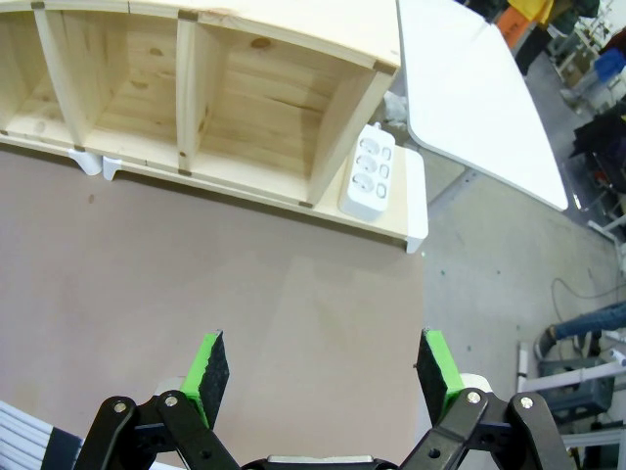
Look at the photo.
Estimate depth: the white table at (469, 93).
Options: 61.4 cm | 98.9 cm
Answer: 98.9 cm
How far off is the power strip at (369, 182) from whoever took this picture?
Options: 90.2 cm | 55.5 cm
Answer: 55.5 cm
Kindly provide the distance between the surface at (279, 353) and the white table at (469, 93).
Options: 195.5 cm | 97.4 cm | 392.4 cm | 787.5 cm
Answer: 97.4 cm
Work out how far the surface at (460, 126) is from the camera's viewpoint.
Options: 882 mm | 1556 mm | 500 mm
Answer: 882 mm
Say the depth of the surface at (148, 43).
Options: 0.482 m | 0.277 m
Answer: 0.482 m
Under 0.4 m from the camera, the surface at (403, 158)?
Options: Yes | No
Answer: No
